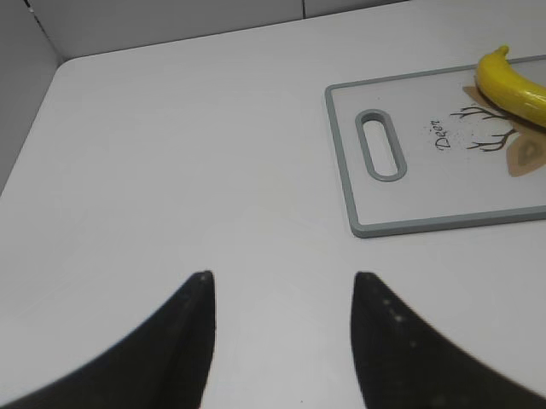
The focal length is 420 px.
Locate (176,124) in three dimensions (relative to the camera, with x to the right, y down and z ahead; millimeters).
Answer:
(-126, -85, 534)

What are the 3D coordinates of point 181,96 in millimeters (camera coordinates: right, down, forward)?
(-128, -130, 571)

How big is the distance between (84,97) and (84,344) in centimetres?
37.5

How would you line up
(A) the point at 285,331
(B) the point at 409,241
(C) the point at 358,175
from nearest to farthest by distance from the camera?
(A) the point at 285,331
(B) the point at 409,241
(C) the point at 358,175

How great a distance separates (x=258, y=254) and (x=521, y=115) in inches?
11.89

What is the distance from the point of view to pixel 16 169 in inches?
20.57

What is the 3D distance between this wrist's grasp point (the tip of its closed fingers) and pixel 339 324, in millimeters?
238

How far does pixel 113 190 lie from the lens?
475mm

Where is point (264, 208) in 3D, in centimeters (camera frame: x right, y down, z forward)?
(-1.1, 1.7, 42.8)

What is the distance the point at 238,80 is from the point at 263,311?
33.8cm

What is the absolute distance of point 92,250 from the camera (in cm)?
42.5

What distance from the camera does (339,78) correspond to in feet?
1.787

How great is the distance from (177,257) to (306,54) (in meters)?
0.346

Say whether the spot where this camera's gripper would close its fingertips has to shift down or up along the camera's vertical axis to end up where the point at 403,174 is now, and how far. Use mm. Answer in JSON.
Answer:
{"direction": "up", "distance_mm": 50}

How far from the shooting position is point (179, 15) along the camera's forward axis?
2.109 feet

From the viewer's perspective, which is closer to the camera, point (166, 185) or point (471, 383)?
point (471, 383)

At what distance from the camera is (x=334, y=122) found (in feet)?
1.597

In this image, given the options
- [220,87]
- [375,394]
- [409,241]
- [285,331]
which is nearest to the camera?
[375,394]

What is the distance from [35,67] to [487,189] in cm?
61.4

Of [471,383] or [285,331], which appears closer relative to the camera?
[471,383]

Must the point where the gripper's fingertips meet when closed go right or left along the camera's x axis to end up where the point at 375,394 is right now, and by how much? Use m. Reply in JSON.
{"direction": "right", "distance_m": 0.021}

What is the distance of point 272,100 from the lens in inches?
21.17

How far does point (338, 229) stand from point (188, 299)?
1.019 ft

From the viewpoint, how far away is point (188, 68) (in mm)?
613

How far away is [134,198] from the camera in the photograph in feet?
1.519

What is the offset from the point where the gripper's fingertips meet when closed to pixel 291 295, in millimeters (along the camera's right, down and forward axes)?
(12, 57, 242)

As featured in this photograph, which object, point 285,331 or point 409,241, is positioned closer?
point 285,331
